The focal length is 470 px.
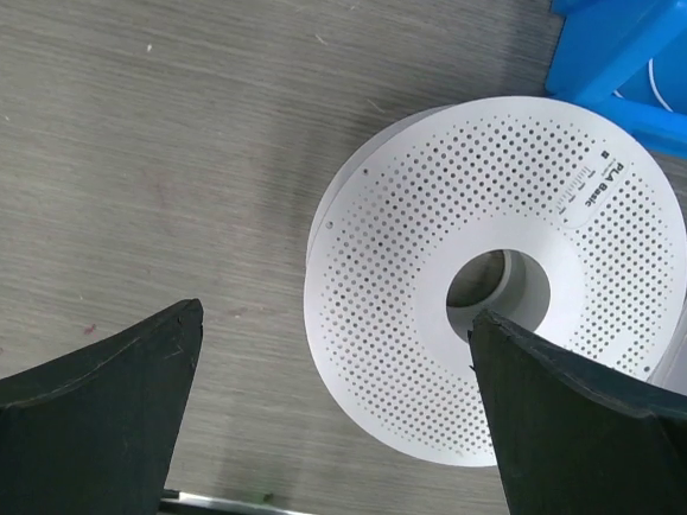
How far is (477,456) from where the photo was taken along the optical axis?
257mm

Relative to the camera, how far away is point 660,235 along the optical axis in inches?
9.05

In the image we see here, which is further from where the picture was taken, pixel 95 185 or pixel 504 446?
pixel 95 185

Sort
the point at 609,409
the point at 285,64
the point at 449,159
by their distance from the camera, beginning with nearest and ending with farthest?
the point at 609,409 < the point at 449,159 < the point at 285,64

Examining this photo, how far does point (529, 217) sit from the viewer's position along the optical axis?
0.733 ft

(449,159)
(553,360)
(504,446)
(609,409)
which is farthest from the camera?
(449,159)

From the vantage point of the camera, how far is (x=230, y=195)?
28.1 centimetres

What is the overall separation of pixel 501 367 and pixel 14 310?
0.302 m

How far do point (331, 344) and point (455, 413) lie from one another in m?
0.078

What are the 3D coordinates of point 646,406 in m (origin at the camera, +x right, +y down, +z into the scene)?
(0.046, 0.023, 0.070)

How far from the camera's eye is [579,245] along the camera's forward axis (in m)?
0.228

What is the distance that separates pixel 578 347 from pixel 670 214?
0.080m

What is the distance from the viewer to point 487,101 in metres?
0.206

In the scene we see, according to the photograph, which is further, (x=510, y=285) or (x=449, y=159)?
(x=510, y=285)

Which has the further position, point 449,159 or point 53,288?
point 53,288

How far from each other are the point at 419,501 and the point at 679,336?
0.224m

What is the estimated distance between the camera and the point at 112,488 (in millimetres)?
92

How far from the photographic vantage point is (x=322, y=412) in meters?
0.324

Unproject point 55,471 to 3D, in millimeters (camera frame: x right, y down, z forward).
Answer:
(-47, 35, 74)

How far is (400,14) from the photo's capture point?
0.260m

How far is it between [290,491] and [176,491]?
83mm

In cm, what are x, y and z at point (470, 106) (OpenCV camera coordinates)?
(5.7, -6.7, 20.6)

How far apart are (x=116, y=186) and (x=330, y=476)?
0.808ft
